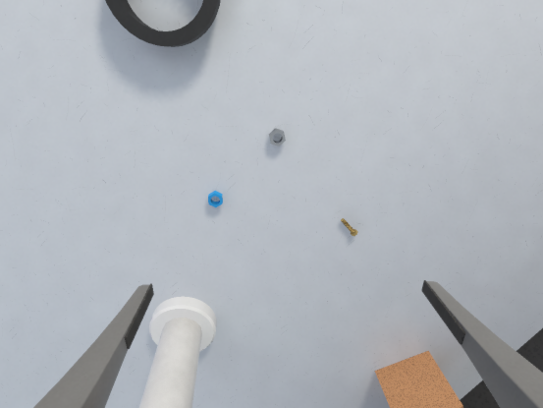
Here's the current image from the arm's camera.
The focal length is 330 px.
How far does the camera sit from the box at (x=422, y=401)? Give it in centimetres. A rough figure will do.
46 cm.

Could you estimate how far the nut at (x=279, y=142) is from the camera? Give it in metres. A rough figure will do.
0.36 m.

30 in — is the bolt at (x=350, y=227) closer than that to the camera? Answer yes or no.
Yes.

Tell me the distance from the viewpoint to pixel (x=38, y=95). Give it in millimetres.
324 mm.

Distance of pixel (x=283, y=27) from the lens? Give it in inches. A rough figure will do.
13 in.

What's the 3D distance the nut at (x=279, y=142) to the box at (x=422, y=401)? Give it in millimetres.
411 mm.

